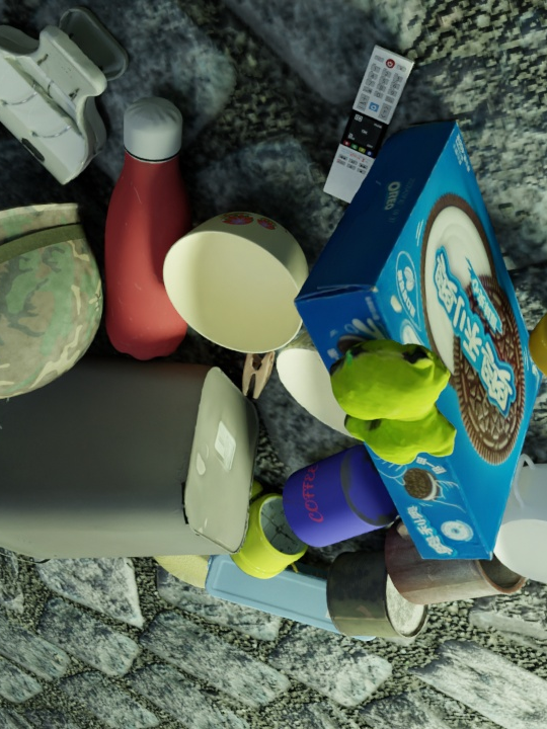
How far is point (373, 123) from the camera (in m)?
0.651
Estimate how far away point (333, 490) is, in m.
0.865
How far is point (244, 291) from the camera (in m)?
0.709
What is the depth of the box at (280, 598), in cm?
105.7
